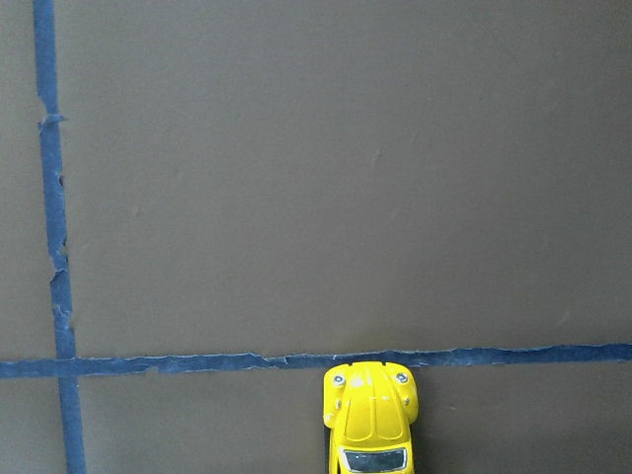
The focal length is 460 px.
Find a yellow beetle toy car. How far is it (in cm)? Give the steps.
Pixel: (369, 397)
Opposite edges: (323, 417), (416, 417)
Apparent span = 416 − 323 = 93 px
Real span ≈ 4.6 cm
Distance from the camera = focal length × real span / apparent span = 460 × 4.6 / 93 = 22.8 cm
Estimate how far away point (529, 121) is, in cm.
23.7
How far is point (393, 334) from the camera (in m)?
0.246
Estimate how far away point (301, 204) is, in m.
0.238
